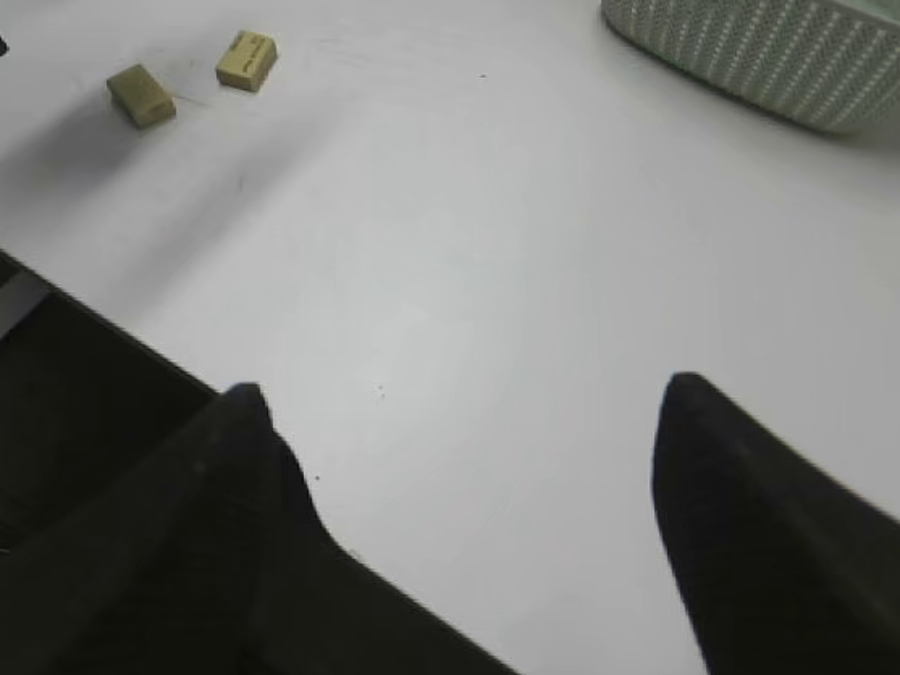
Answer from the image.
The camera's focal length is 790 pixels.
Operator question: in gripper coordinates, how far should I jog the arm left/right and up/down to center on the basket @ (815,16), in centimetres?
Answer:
17.0 to the right; 2.7 up
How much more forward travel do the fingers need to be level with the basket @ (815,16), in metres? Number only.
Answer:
0.293
